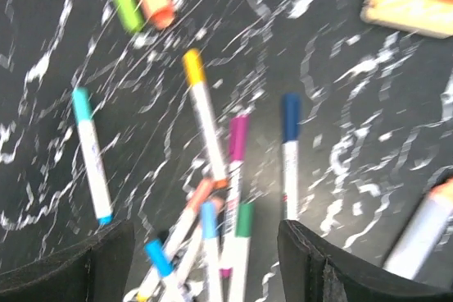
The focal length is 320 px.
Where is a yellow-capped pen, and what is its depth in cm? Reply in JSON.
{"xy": [204, 112], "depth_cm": 28.1}
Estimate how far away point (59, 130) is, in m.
0.298
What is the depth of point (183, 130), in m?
0.292
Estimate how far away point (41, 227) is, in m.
0.298
